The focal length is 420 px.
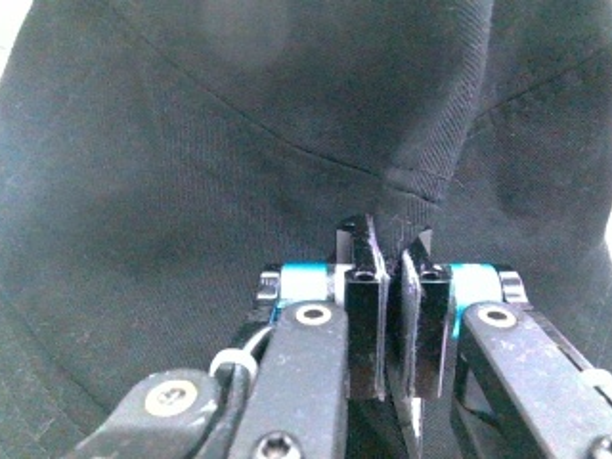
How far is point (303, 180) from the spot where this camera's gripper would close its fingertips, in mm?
57

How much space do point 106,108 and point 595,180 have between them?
0.650 ft

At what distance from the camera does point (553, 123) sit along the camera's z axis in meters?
0.157

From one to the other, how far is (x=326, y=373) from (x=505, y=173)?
5.49 inches

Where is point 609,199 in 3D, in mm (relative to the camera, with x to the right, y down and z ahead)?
(129, -13, 165)

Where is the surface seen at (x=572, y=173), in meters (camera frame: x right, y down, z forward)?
(0.109, -0.023, 0.160)

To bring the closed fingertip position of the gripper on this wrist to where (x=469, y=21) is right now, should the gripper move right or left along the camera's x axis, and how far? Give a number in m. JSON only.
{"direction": "right", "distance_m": 0.035}

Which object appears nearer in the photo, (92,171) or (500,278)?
(500,278)

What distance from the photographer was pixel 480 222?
0.166 meters

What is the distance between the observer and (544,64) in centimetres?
15.4

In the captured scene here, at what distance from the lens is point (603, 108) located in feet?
0.503

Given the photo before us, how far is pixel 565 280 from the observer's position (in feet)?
0.556

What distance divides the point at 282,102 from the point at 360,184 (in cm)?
4.1

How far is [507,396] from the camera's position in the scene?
54 millimetres

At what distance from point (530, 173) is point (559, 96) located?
0.102 feet

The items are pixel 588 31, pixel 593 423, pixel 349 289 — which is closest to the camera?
pixel 593 423

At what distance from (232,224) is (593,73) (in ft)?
0.498

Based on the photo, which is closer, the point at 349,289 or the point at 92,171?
the point at 349,289

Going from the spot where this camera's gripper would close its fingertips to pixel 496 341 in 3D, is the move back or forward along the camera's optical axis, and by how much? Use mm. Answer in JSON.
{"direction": "back", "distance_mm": 49}

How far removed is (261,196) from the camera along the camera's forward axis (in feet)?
0.532

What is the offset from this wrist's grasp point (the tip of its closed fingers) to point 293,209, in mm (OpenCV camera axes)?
(-23, -15, 49)

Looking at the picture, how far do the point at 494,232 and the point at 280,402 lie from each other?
13.9 centimetres

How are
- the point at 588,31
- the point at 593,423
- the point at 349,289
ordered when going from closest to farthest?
the point at 593,423 → the point at 349,289 → the point at 588,31

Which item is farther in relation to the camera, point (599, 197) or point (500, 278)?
point (599, 197)

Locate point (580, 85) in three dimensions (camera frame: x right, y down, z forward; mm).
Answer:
(107, -56, 153)

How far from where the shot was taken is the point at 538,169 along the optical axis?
0.530 feet

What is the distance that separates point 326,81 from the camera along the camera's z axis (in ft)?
0.482
